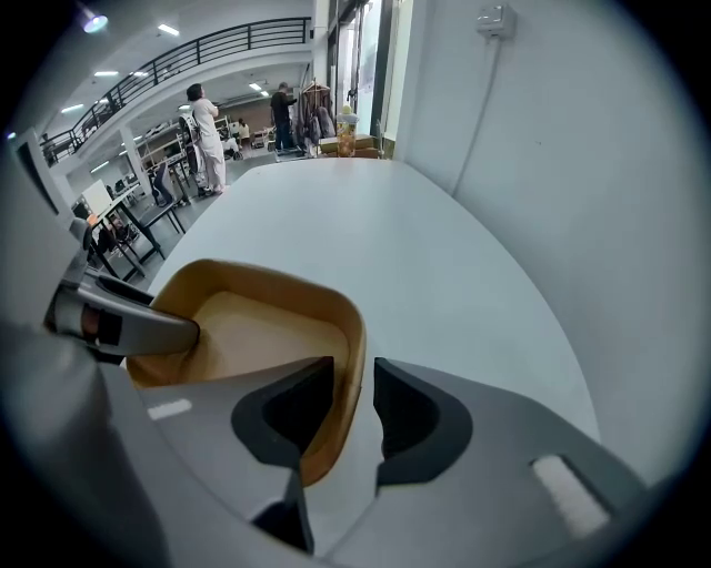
Q: Which of the two, the spot at pixel (442,306) or the container near (254,322), is further from the camera?
A: In this photo, of the spot at pixel (442,306) and the container near (254,322), the more distant one is the spot at pixel (442,306).
Q: farther from camera: the spot at pixel (392,139) than the spot at pixel (301,142)? Yes or no?
A: no
Q: depth from camera for the spot at pixel (379,364)
A: From where the picture was taken, the spot at pixel (379,364) is about 9.0 cm away.
Q: How far off is the spot at pixel (444,346) from whoever took this picture?
A: The camera depth at the spot at pixel (444,346) is 14.4 cm.
Q: Tell me the distance from the viewpoint to the spot at pixel (207,342).
A: The depth of the spot at pixel (207,342) is 12.1 cm.
